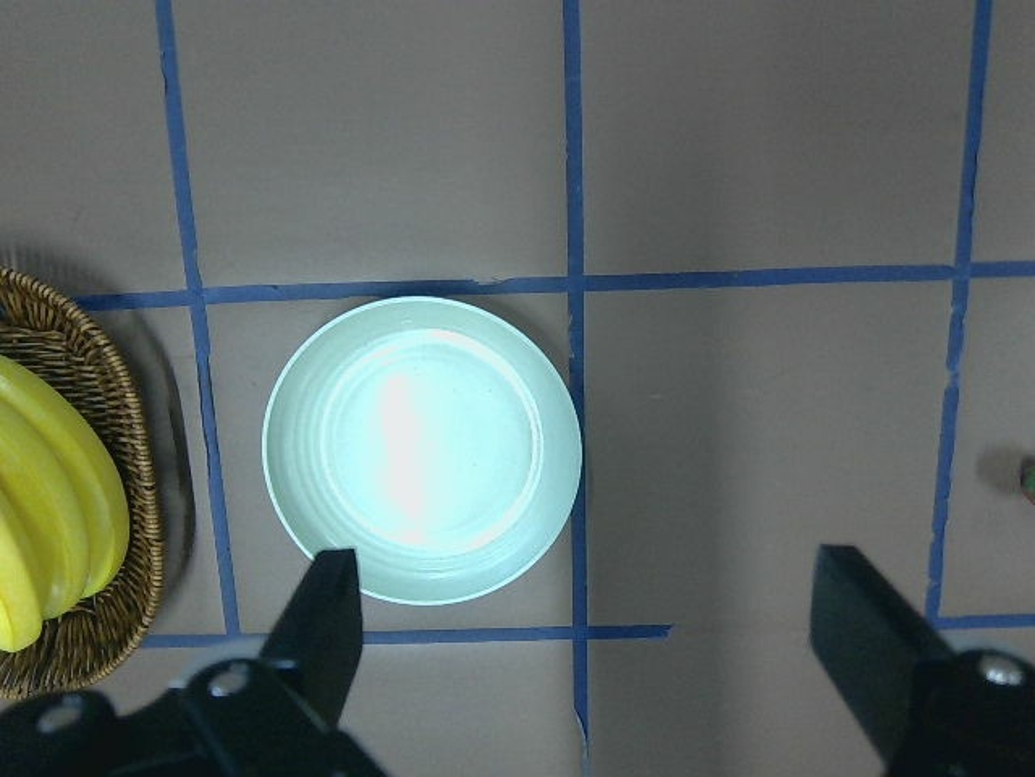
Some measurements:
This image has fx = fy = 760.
1. Can I get the width of the empty mint-green plate?
[A] 199 millimetres
[B] 398 millimetres
[A]
2. Checking: how far is the empty mint-green plate from my camera right now?
[A] 307 millimetres
[B] 488 millimetres
[B]
